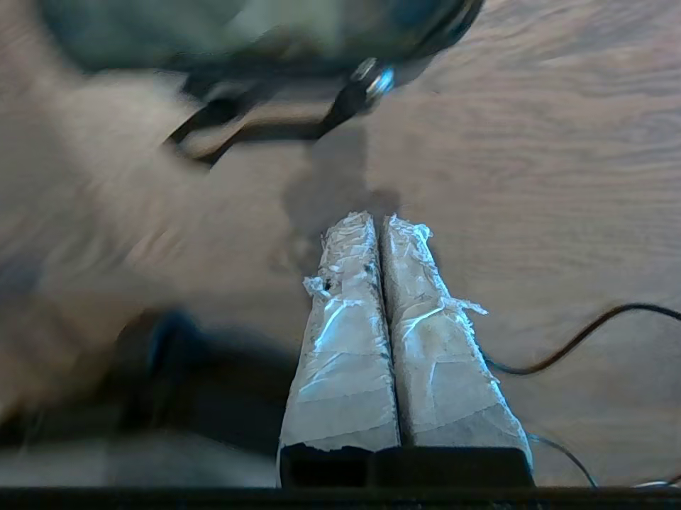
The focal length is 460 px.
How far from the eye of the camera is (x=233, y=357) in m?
0.65

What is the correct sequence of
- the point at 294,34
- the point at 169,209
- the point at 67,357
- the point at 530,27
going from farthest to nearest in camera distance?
the point at 67,357 > the point at 169,209 > the point at 530,27 > the point at 294,34

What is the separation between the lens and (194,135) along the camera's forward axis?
20.31 inches

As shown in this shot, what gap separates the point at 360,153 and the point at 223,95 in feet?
0.52

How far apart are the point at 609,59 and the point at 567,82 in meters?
0.04

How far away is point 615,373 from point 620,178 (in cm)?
29.6

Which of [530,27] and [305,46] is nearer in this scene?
[305,46]

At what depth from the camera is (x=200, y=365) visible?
1.982 feet

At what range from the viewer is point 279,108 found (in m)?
0.50

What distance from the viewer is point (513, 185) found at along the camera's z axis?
52.2 cm

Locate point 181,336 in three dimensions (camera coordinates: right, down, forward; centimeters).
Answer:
(-20.7, 10.6, 59.6)

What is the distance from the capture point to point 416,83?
47.7 cm

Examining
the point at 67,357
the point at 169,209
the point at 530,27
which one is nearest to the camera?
the point at 530,27

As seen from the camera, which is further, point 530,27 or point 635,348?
point 635,348

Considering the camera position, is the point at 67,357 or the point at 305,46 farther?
the point at 67,357

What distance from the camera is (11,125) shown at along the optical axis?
0.52 m

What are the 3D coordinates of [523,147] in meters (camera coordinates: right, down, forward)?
(0.199, -0.117, 0.501)

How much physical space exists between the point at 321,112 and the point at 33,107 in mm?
325

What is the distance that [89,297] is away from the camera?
0.64 m

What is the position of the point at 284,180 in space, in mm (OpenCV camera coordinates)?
(-66, -86, 536)

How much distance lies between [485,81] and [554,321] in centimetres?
32.8

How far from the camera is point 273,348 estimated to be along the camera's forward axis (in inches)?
25.93

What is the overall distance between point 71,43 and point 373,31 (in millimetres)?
209
